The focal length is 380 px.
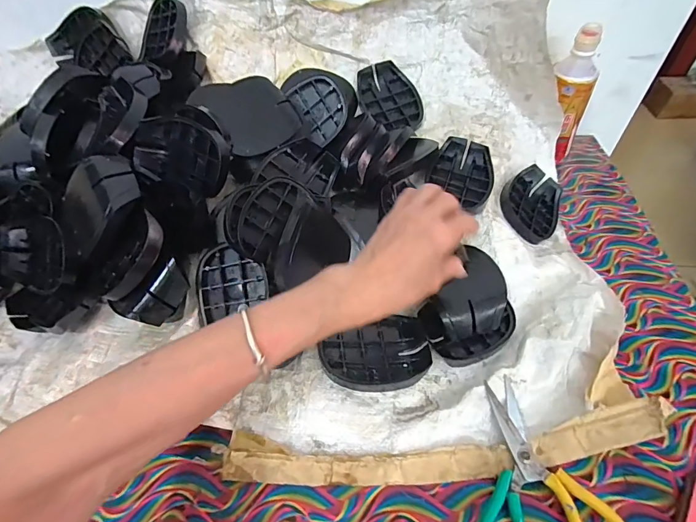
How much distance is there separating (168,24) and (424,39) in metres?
0.40

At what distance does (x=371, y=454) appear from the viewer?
35.4cm

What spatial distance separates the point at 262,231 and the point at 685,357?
485 mm

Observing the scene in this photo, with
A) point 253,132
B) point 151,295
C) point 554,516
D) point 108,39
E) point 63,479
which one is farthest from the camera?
point 108,39

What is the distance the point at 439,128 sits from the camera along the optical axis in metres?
0.59

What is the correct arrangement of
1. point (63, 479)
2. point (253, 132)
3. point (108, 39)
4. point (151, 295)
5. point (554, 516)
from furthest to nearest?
point (108, 39) > point (253, 132) > point (151, 295) > point (554, 516) > point (63, 479)

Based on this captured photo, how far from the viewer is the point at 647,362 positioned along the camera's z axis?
414 millimetres

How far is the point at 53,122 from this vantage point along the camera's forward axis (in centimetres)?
45.2

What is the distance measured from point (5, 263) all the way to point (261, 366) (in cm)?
40.5

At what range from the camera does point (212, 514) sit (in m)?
0.34

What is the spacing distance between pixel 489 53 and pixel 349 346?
494 millimetres

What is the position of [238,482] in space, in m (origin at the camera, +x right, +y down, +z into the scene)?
(-0.101, 0.204, 0.350)

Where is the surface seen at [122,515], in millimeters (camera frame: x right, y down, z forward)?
(-201, 227, 339)

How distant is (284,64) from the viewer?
600mm

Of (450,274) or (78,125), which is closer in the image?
(450,274)

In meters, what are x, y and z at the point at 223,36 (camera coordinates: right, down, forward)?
(-0.189, -0.341, 0.577)

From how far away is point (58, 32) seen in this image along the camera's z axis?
0.62 metres

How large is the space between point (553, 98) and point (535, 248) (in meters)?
0.22

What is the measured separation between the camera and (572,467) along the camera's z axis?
35.1 cm

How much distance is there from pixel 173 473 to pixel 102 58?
0.63 meters

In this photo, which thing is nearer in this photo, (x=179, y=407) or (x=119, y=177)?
(x=179, y=407)

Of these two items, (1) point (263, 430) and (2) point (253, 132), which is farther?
(2) point (253, 132)

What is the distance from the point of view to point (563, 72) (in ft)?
1.86
